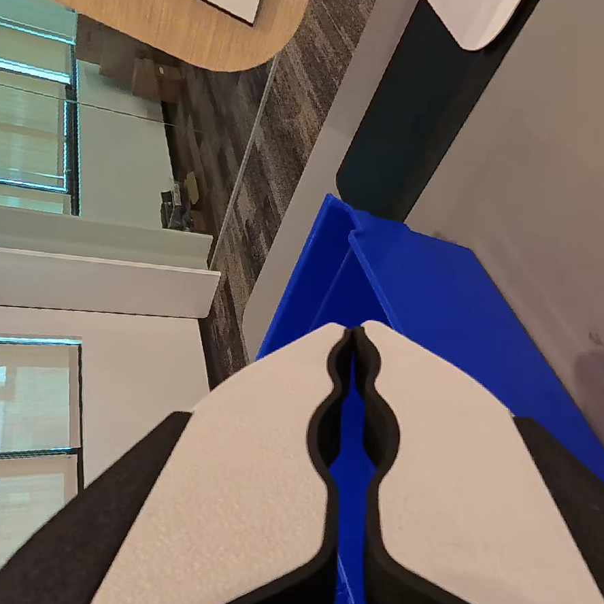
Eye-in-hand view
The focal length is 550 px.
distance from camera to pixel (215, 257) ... 366.5 cm
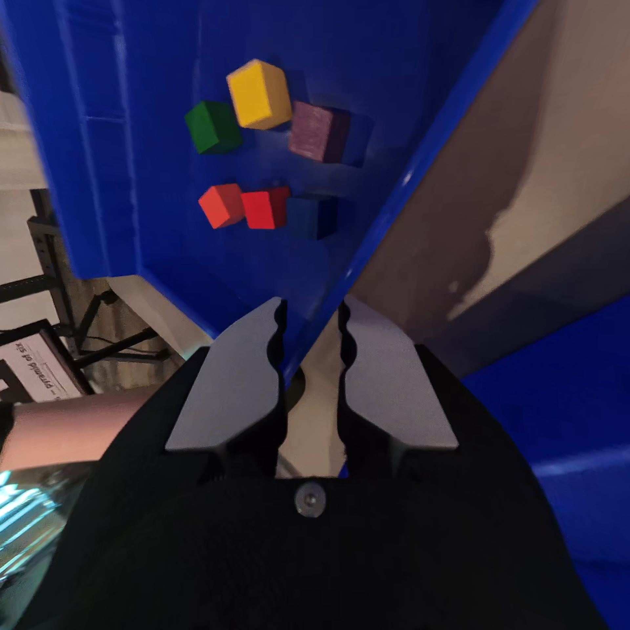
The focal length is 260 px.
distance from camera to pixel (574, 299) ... 14.6 cm
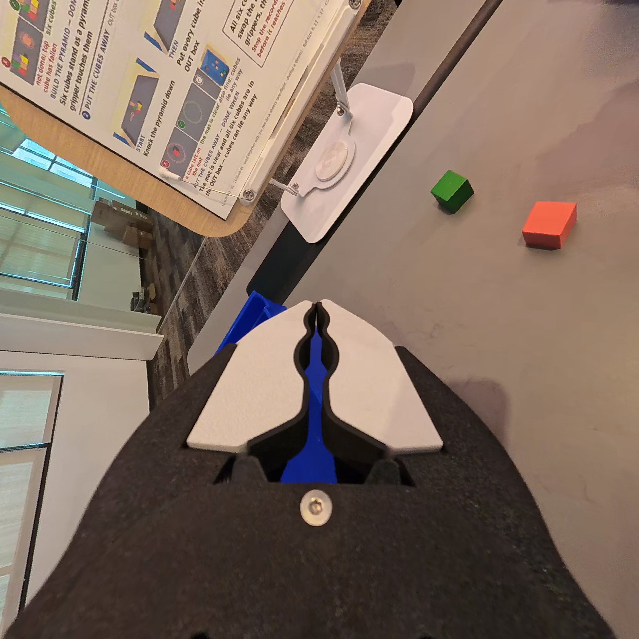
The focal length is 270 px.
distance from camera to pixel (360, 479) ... 28.5 cm
